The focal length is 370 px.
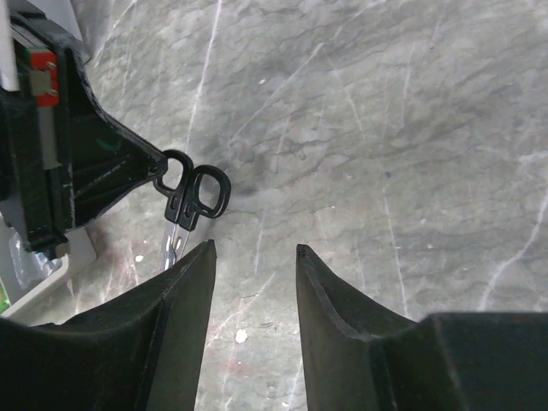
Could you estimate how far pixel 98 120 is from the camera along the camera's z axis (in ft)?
0.57

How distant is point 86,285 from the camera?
1.081ft

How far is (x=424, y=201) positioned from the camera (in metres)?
0.22

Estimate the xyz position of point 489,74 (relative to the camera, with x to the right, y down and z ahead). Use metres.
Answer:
(0.118, -0.072, 0.204)

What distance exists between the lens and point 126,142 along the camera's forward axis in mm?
204

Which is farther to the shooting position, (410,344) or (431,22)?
(431,22)

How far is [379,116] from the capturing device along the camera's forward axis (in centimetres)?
22.7

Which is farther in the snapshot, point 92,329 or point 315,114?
point 315,114

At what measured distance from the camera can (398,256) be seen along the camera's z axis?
0.742 feet

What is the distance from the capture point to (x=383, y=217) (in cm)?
22.9

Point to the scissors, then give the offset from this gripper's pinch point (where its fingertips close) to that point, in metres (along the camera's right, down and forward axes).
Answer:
[193, 199], offset (-0.044, -0.022, 0.093)

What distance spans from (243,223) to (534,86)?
7.48 inches

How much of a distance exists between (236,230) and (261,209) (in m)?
0.03

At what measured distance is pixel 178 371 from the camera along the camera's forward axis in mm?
90

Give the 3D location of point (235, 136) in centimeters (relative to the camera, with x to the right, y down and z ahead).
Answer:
(-2.7, -4.9, 26.6)

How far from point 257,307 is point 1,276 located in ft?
0.77

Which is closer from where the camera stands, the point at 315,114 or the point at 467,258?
the point at 467,258
